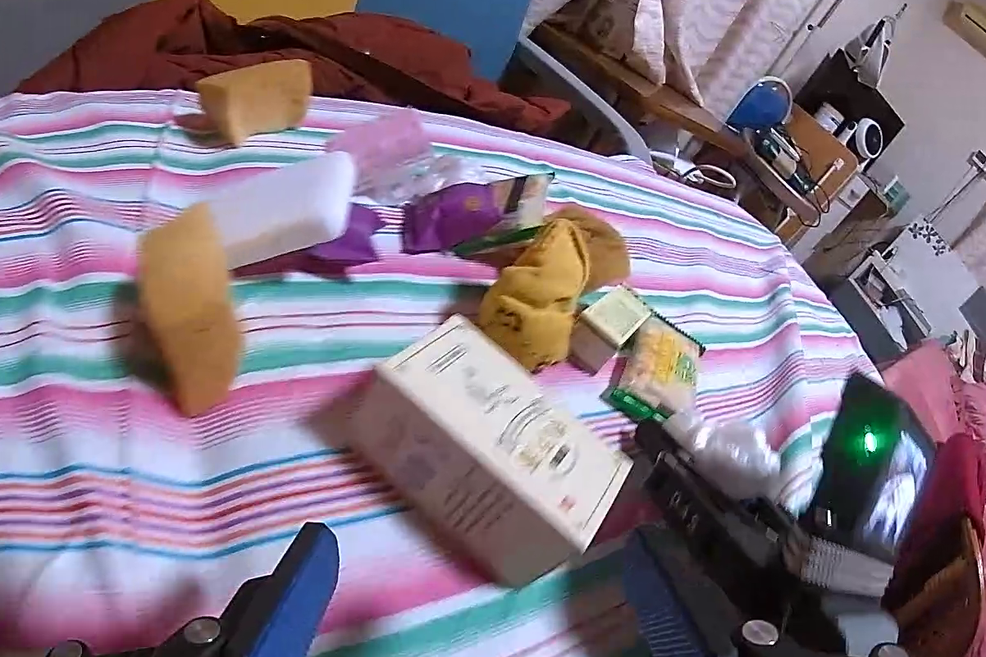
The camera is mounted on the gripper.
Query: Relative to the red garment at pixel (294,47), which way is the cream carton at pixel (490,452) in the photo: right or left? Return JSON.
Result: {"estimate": "right"}
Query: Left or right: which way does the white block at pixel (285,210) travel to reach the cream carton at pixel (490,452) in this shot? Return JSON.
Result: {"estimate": "right"}
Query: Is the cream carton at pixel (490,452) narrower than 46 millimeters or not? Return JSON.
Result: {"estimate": false}
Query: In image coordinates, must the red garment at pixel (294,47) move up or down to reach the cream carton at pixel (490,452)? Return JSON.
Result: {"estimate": "down"}
